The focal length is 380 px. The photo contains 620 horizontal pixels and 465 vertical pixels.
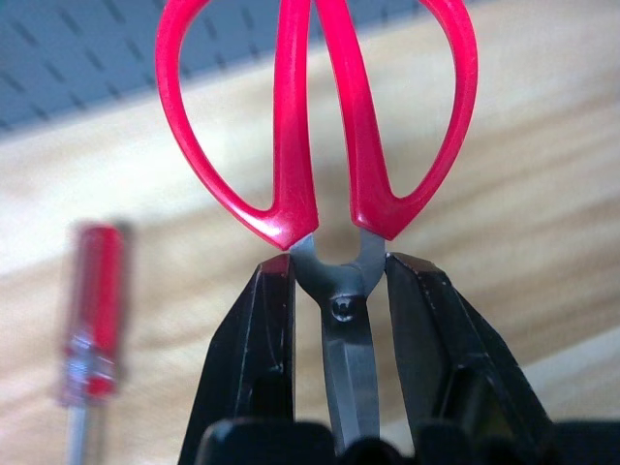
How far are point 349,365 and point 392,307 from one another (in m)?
0.02

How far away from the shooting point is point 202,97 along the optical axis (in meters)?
0.26

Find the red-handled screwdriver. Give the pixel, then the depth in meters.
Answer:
(92, 310), 0.186 meters

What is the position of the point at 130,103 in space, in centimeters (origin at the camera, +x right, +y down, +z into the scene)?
(-12.4, -9.2, 26.2)

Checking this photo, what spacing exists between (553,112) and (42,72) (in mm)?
318

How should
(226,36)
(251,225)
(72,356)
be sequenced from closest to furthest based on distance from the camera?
1. (251,225)
2. (72,356)
3. (226,36)

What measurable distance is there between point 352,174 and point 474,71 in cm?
4.3

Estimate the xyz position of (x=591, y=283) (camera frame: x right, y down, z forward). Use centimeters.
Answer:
(13.9, 2.4, 18.7)

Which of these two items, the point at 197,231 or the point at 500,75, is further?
the point at 500,75

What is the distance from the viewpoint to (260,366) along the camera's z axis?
0.07 metres

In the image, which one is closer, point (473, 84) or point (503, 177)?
point (473, 84)

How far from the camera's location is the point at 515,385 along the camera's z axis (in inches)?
2.50

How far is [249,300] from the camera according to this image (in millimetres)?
80

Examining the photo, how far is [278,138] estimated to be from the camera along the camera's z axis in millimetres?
98

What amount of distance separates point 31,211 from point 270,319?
0.23 meters

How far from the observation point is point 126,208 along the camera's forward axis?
22.5cm

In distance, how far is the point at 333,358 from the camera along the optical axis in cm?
9.9

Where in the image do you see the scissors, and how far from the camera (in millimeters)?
(293, 126), 97 millimeters

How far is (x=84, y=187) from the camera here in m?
0.23
